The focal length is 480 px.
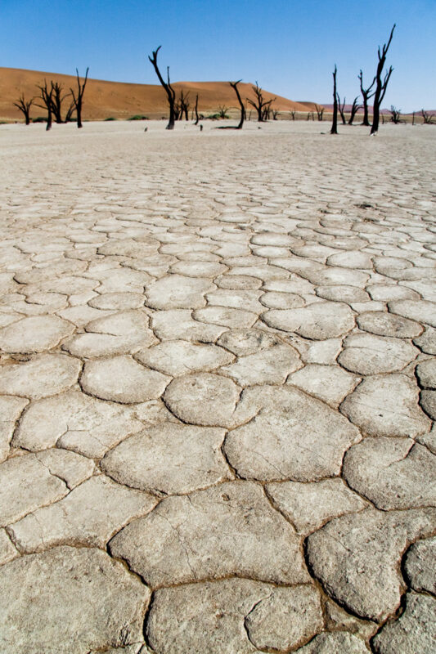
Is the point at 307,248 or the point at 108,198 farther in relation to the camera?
the point at 108,198

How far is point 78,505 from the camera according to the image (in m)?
1.34

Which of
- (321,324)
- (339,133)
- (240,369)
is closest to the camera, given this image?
(240,369)

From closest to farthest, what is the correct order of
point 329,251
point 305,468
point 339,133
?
point 305,468 → point 329,251 → point 339,133

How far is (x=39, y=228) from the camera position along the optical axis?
4211mm

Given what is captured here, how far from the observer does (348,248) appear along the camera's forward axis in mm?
3639

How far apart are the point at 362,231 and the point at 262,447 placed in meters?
3.03

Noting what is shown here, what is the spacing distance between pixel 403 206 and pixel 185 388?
4.20 metres

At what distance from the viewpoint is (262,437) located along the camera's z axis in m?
1.60

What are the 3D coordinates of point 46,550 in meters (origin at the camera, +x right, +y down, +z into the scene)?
(-0.43, 0.56, 1.21)

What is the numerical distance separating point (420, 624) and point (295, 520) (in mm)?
362

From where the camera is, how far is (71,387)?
187 cm

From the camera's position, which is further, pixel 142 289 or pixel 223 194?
pixel 223 194

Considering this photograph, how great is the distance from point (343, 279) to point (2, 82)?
7741 cm

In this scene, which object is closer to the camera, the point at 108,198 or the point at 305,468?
the point at 305,468

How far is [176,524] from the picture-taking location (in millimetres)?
1275

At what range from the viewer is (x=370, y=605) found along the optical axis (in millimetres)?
1068

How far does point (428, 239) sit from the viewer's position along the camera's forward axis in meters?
3.87

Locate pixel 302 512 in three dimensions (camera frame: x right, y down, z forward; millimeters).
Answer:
(227, 502, 1309)

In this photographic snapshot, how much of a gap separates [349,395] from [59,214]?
3.83 meters

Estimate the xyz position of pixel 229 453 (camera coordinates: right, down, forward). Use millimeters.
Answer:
(36, 399, 1530)

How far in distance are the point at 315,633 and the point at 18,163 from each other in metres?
9.86

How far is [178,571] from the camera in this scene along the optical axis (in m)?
1.15
